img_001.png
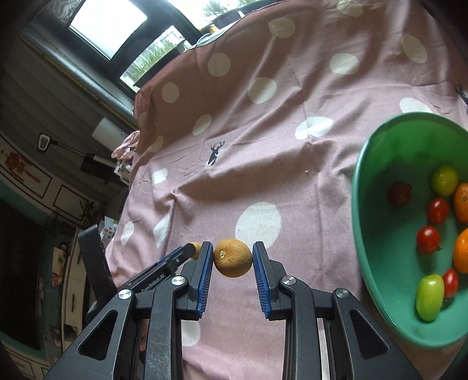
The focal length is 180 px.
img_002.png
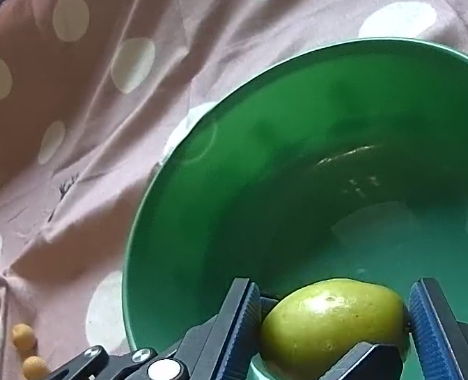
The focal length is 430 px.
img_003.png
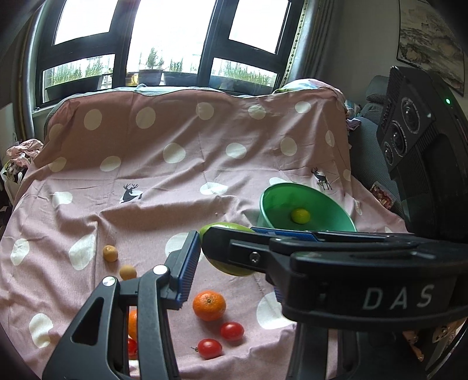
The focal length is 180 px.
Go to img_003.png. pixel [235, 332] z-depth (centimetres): 16.9
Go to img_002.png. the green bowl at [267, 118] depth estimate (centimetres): 25.4
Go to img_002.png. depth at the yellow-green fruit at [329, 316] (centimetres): 10.4
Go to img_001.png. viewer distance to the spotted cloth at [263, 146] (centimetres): 27.5
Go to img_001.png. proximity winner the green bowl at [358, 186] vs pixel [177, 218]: green bowl at [358, 186]
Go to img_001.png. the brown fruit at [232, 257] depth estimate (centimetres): 11.7
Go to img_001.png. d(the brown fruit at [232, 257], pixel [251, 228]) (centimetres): 12.2
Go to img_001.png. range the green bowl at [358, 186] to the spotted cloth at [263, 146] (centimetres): 19.0
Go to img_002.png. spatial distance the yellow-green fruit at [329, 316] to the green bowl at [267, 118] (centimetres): 16.8
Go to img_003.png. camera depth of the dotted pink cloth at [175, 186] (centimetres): 39.3
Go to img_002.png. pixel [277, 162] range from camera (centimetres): 27.2
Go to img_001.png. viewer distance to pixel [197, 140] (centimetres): 43.1
